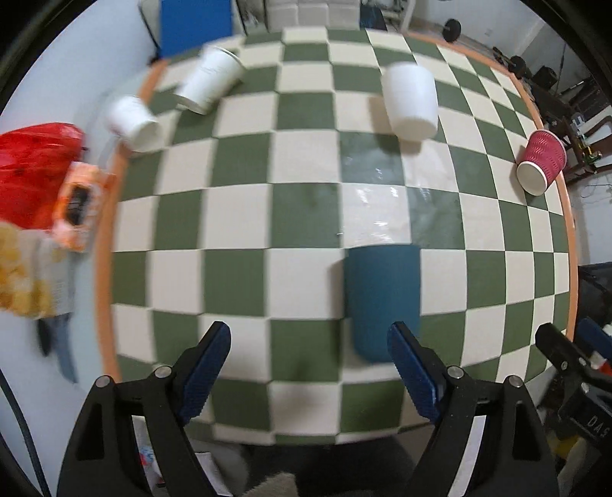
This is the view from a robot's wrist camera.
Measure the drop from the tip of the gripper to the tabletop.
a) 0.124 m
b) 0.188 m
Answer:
a
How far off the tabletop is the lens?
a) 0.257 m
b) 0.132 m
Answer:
a
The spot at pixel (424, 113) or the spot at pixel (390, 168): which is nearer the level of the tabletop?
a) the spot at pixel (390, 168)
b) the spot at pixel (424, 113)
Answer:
a
